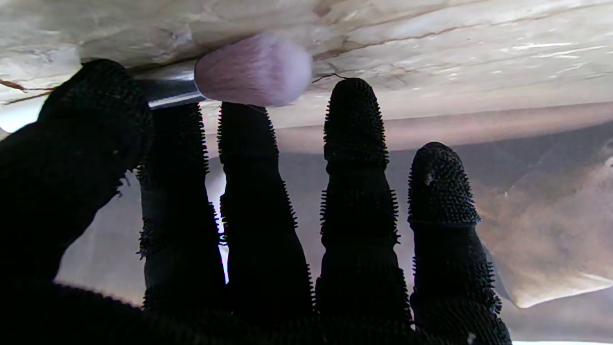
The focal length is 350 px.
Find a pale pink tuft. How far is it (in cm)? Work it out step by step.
Location: (254, 73)
Edges: (195, 70), (311, 70)
Size in the image = 311 - 195 = 116 px
Actual size ≈ 3.2 cm
Depth = focal length · actual size / size in the image = 350 · 3.2 / 116 = 9.7 cm
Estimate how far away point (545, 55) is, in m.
0.11
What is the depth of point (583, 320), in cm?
31.2
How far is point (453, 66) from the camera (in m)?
0.12
